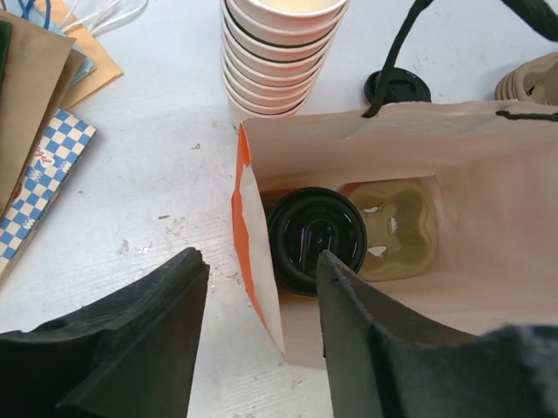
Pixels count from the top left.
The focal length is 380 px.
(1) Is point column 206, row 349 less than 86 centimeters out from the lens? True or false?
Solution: true
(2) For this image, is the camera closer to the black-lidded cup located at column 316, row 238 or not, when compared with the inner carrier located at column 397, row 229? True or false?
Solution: true
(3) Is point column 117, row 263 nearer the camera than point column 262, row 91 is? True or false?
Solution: false
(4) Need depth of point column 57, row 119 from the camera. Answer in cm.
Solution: 40.2 centimeters
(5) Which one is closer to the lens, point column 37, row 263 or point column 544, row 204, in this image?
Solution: point column 544, row 204
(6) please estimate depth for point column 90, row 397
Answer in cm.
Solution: 5.9 centimeters
